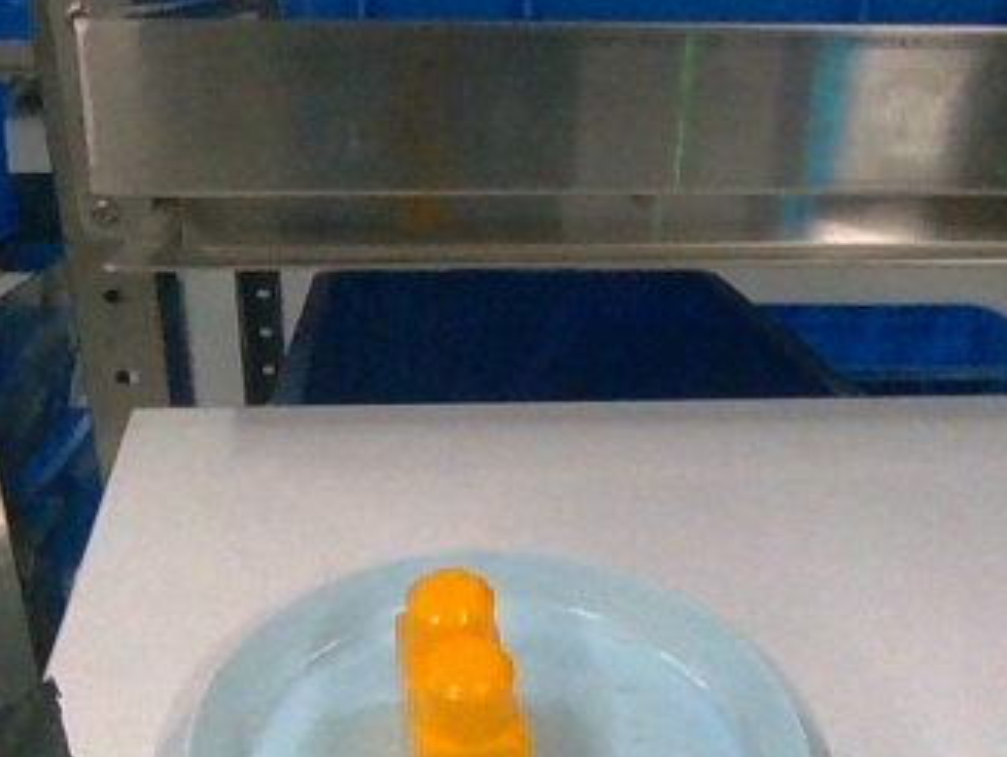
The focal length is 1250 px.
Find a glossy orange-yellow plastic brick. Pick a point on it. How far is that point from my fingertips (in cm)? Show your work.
Where the fingertips would meet: pixel (571, 749), depth ~ 10.0 cm
Glossy orange-yellow plastic brick: pixel (461, 712), depth ~ 33.3 cm
Forward = object depth - fingertip depth = 33.3 - 10.0 = 23.3 cm
Right of the fingertips ~ -0.9 cm
Down from the fingertips ~ 4.3 cm
Distance = sqrt(forward**2 + right**2 + down**2) = sqrt(23.3**2 + (-0.9)**2 + 4.3**2) = 23.7 cm
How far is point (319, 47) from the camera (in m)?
0.486
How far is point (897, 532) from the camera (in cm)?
49.5
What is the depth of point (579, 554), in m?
0.476
